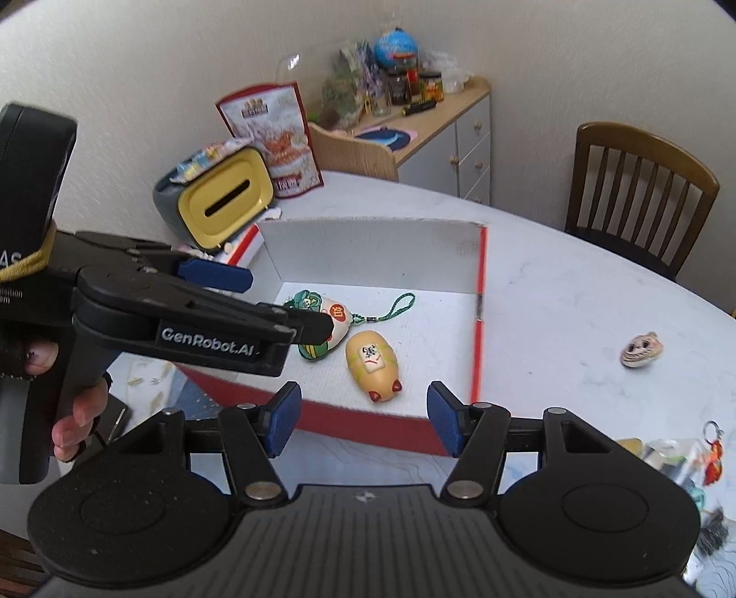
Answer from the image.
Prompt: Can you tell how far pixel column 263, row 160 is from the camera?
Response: about 56.3cm

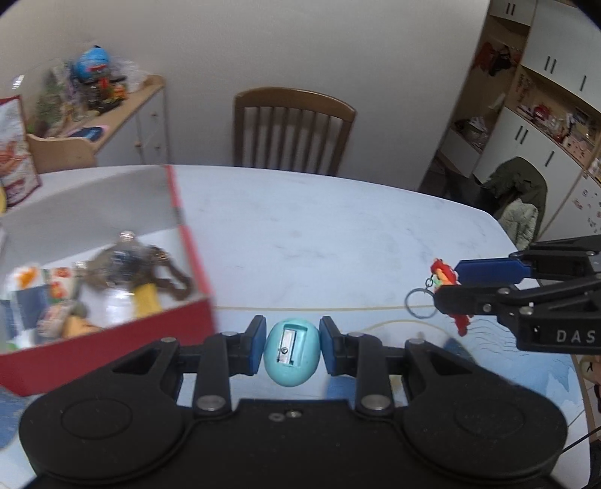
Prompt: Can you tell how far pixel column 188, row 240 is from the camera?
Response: about 25.1cm

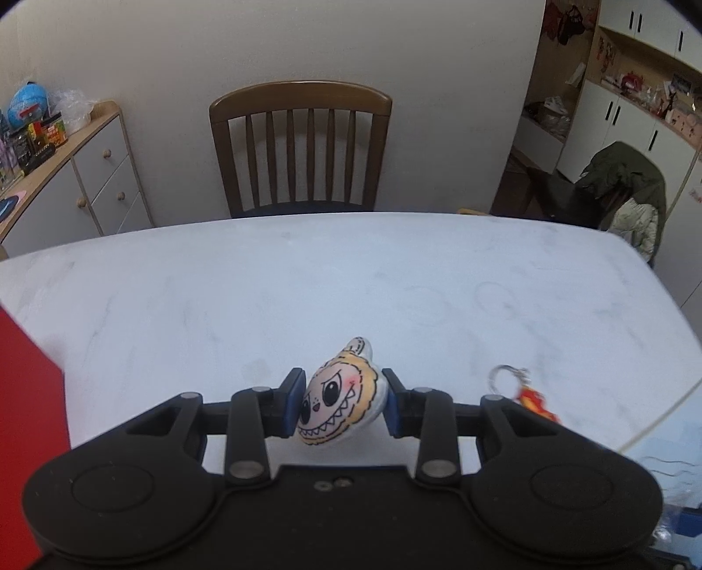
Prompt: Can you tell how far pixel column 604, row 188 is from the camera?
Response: about 105.8cm

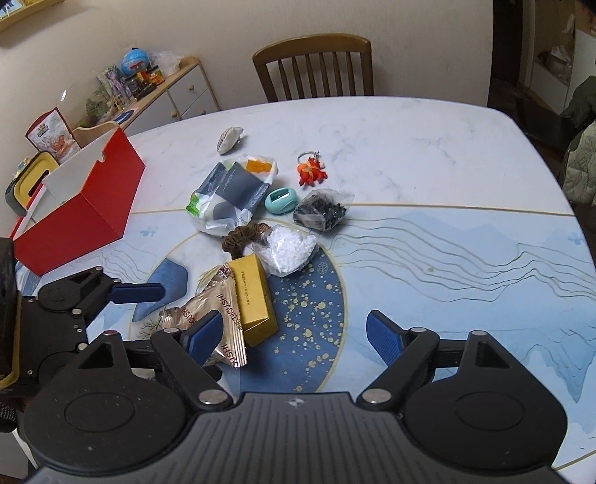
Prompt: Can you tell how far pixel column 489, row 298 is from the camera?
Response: about 21.7cm

